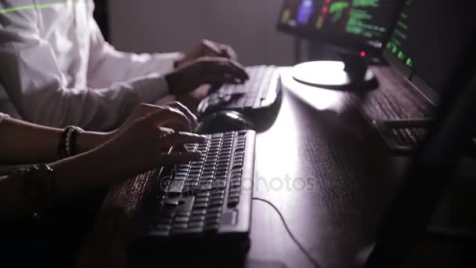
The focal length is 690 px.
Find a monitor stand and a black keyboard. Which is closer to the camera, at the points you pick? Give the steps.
Monitor stand: at (337, 74), depth ≈ 192.0 cm
Black keyboard: at (202, 197), depth ≈ 118.1 cm
Depths: 118.1 < 192.0
Closer to the camera: black keyboard
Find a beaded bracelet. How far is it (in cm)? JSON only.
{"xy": [68, 141], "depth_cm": 144.4}
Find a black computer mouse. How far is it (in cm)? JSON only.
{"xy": [223, 123], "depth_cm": 147.9}
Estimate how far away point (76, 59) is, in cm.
197.3
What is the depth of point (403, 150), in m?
1.415
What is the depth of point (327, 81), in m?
1.856
